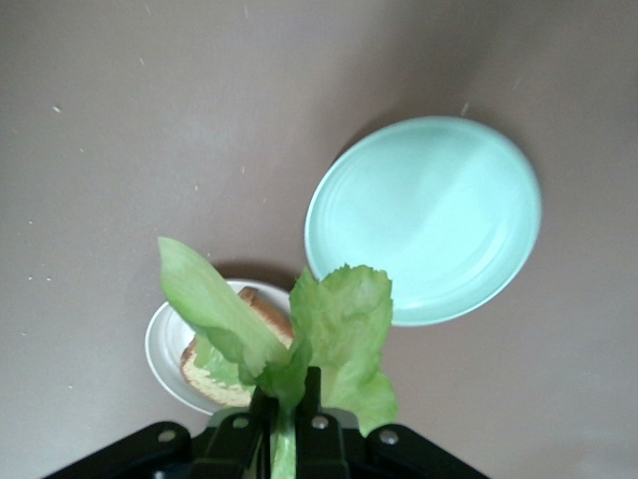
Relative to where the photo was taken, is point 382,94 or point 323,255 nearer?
point 382,94

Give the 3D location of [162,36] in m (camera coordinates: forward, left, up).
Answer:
(0.312, 0.117, 0.153)

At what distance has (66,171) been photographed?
0.369m

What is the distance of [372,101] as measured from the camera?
33.0 centimetres

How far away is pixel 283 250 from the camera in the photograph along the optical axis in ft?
1.317

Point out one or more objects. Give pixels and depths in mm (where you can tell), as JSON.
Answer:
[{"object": "ruffled green lettuce leaf", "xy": [339, 325], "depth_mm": 165}, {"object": "brown-crusted bread slice", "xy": [227, 394]}, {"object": "beige plate", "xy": [166, 349], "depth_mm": 448}, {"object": "mint-green plate", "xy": [425, 219], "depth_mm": 374}]

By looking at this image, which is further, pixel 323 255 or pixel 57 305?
pixel 57 305

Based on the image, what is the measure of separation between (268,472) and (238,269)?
0.296 metres

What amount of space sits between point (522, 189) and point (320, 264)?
184 millimetres

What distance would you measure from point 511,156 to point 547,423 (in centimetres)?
37.4

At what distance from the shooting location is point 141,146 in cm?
35.5

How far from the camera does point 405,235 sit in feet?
1.257

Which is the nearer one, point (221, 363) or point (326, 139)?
point (221, 363)

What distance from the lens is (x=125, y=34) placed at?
1.024 feet

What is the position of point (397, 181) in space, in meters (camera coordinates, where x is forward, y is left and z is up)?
(0.356, -0.067, 0.050)

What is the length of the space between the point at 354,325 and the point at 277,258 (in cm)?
24.8

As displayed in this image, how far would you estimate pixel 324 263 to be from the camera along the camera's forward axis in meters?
0.387

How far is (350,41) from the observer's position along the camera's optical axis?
30.9 cm
